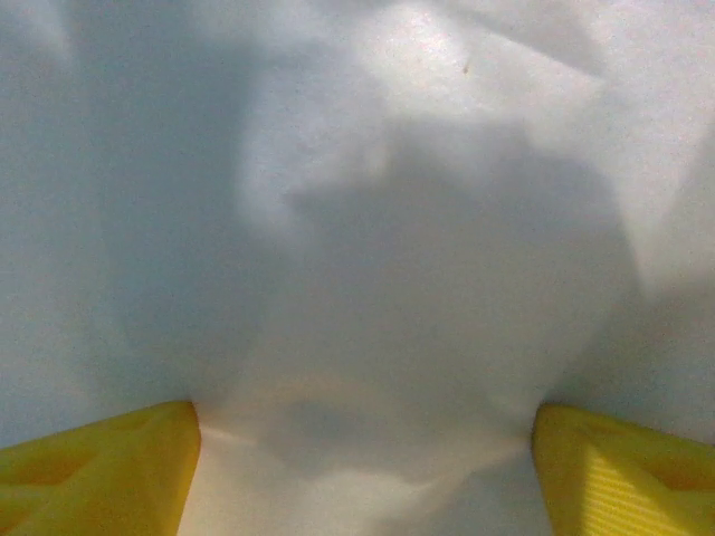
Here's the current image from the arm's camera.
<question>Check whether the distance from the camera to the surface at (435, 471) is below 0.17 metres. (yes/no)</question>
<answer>Yes.</answer>
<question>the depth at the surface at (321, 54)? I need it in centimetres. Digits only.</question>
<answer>6.6</answer>
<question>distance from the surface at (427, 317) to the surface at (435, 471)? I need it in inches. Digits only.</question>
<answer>1.4</answer>
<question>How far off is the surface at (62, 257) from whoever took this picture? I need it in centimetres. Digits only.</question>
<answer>7.7</answer>
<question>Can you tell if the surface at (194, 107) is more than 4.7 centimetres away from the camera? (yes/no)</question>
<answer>Yes.</answer>
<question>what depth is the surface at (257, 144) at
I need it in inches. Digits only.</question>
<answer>2.8</answer>
